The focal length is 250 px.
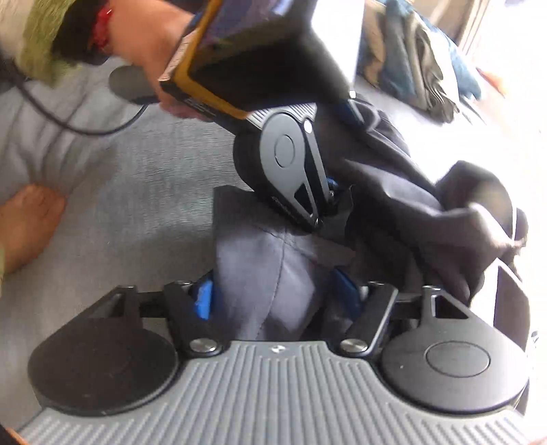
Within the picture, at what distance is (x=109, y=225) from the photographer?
0.669 ft

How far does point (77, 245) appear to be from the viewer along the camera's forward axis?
184 millimetres

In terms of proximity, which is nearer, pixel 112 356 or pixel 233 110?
pixel 112 356

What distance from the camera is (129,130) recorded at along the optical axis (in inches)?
10.56

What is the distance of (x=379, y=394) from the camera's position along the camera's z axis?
0.125 ft

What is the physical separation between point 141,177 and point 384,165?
24.2 centimetres

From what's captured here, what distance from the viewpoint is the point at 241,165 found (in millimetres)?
139

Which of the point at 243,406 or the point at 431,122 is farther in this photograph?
the point at 431,122

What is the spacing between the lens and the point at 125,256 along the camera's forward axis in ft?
0.63

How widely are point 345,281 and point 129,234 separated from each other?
193mm

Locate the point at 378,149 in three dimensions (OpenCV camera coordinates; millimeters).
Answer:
(92, -59, 216)

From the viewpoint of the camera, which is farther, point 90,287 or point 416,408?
point 90,287

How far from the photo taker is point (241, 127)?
0.12 m

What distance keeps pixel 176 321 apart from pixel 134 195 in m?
0.20

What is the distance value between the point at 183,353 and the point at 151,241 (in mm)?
177

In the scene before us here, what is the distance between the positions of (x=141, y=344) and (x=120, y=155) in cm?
26.6

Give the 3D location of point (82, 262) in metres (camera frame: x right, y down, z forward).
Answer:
(-0.178, 0.044, 0.178)

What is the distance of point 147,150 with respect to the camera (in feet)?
0.85

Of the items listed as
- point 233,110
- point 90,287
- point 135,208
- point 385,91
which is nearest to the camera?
point 233,110

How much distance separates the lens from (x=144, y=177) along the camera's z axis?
0.24m

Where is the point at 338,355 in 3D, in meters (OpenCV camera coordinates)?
(0.014, 0.034, 0.053)

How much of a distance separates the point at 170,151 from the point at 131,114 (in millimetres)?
100

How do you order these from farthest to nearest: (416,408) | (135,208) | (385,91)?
(385,91) > (135,208) > (416,408)
